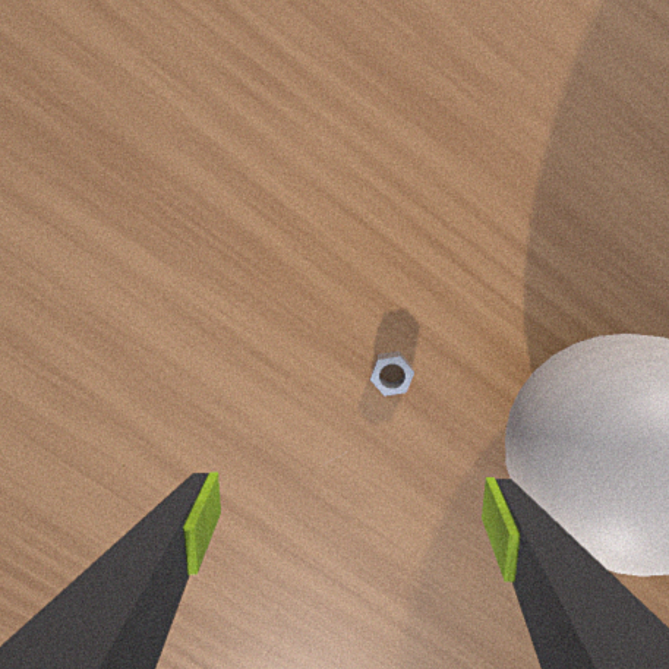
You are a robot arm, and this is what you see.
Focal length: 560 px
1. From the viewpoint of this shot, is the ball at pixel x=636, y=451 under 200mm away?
Yes.
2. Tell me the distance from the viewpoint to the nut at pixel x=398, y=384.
190mm.
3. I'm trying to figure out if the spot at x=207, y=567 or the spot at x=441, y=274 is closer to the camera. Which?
The spot at x=441, y=274.
